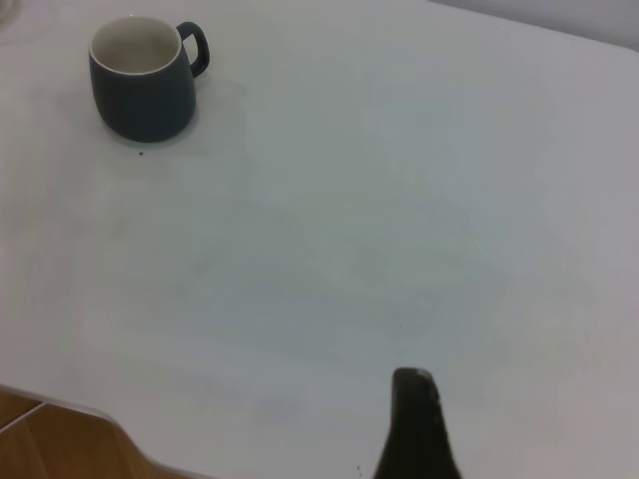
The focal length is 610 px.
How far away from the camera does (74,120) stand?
604 millimetres

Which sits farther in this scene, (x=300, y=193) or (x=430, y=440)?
(x=300, y=193)

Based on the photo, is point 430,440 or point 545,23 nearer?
point 430,440

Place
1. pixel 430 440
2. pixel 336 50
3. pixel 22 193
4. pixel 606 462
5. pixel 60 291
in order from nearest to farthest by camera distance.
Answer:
1. pixel 430 440
2. pixel 606 462
3. pixel 60 291
4. pixel 22 193
5. pixel 336 50

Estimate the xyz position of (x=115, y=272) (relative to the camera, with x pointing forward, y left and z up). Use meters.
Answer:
(0.520, 0.169, -0.024)

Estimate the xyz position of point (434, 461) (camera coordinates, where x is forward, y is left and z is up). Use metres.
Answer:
(0.091, -0.018, -0.032)

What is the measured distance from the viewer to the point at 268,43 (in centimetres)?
67.9

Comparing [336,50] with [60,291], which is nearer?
[60,291]

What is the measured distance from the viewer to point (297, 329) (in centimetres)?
50.3

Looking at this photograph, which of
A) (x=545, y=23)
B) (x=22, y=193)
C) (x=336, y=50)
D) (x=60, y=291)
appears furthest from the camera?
(x=545, y=23)

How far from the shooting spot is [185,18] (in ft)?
2.267

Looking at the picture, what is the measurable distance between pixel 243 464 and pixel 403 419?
37.3 cm

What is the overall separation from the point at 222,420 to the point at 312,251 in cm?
16.5

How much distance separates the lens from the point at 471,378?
19.32 inches

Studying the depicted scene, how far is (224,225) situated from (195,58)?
7.84 inches

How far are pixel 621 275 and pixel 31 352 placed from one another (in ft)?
1.656

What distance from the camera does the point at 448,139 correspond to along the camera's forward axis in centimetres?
62.3

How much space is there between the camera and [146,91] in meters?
0.541

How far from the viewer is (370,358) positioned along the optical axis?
494 millimetres

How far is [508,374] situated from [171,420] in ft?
0.881

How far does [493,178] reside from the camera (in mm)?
600

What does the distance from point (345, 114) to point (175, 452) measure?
0.368 metres

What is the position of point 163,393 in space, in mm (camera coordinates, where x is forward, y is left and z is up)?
(469, 116, -115)
